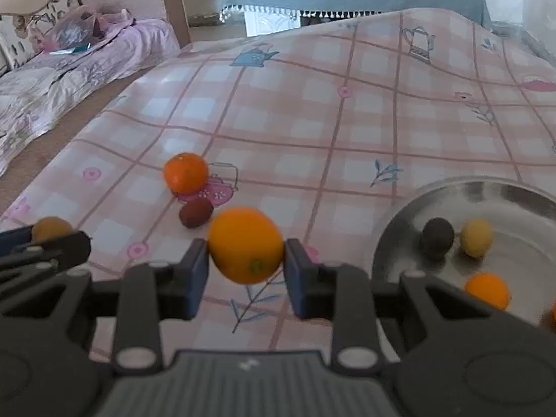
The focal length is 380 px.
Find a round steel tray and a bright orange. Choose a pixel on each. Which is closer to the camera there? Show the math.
Round steel tray: pixel (543, 246), depth ~ 22.4 cm
Bright orange: pixel (246, 246), depth ~ 13.3 cm
Comparison: 13.3 < 22.4
Closer to the camera: bright orange
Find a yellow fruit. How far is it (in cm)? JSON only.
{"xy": [476, 235], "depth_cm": 23.0}
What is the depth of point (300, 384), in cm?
5.1
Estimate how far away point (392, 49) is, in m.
0.463
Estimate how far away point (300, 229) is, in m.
0.289
